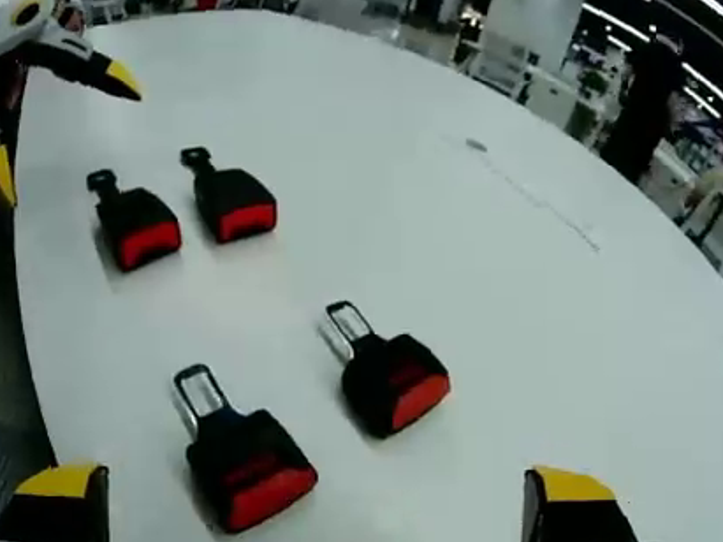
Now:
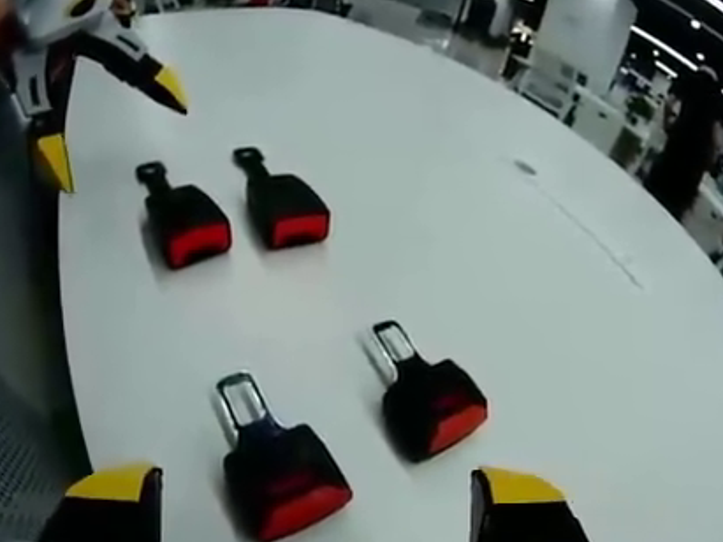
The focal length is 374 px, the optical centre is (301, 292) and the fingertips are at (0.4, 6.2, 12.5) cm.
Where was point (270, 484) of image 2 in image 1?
[234, 472]
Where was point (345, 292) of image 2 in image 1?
[299, 278]
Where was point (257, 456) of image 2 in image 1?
[219, 445]
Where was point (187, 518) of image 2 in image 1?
[154, 512]
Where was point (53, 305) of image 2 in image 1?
[14, 317]
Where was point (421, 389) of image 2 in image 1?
[378, 366]
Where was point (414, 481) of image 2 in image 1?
[379, 458]
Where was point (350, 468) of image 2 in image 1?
[313, 451]
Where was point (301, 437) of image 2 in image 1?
[261, 422]
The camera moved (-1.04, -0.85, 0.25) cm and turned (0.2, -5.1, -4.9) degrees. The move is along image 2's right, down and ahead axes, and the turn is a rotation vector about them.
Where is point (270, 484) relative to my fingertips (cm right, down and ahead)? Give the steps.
Match in image 1: (234, 472)
Lens distortion: too large to triangulate
Estimated depth ≈ 15.5 cm
Right of the camera ≈ -1.4 cm
Down from the camera ≈ 8.8 cm
Offset = (right, down, depth) − fingertips = (-1.4, 8.8, 15.5) − (0.4, 6.2, 12.5) = (-1.8, 2.6, 3.0) cm
Is that point where the fingertips would close? no
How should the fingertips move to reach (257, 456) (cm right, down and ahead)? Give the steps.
Match in image 1: (219, 445)
Lens distortion: too large to triangulate
Estimated depth ≈ 16.7 cm
Right of the camera ≈ -2.1 cm
Down from the camera ≈ 7.9 cm
Offset = (right, down, depth) − fingertips = (-2.1, 7.9, 16.7) − (0.4, 6.2, 12.5) = (-2.5, 1.7, 4.2) cm
Is that point where the fingertips would close? no
